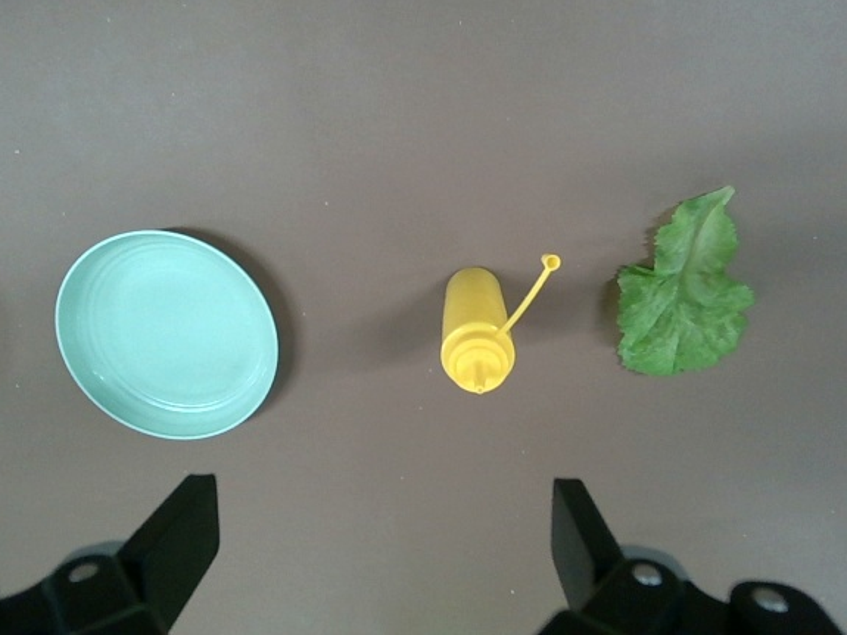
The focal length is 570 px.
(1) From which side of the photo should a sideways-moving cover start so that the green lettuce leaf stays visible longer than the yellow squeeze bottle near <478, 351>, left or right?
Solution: left
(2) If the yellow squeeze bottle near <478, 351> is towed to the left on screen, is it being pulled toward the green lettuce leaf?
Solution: no
